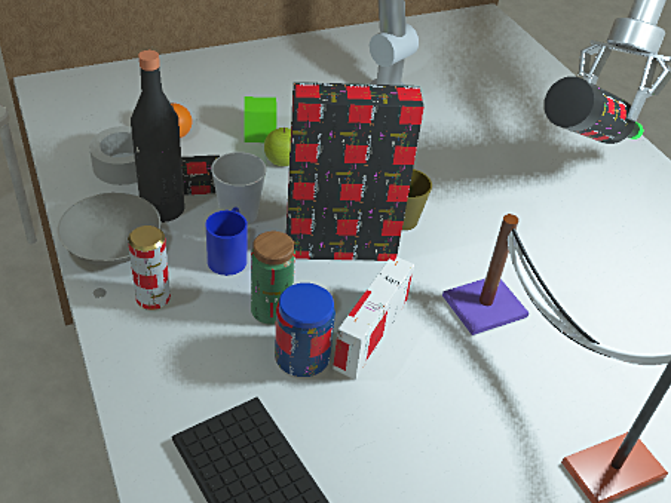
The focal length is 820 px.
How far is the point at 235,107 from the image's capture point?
1.649 m

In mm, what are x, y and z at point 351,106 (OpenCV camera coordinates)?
(21, -203, 1144)

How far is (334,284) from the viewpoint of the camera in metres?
1.315

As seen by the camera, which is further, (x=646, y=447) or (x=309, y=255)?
(x=309, y=255)

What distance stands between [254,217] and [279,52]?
0.565m

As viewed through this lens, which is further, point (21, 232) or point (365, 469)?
point (21, 232)

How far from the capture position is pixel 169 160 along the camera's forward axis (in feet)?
4.289

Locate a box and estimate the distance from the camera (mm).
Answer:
(373,316), 1150 mm

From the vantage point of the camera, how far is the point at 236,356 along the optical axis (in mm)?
1193

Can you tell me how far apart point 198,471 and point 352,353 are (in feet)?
0.870

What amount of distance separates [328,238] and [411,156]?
0.202 meters

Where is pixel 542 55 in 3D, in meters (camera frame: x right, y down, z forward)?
(0.469, -0.446, 1.884)

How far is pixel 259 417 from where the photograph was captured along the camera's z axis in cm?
110.0

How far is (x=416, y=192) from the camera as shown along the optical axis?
1427 mm

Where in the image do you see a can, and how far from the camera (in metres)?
[149, 267], 1.176 metres

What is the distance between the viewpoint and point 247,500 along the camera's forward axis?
101.1 centimetres

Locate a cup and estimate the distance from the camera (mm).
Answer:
[239, 174], 1404 mm

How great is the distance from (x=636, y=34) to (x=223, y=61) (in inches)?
33.93

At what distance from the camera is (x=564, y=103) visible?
4.038 feet
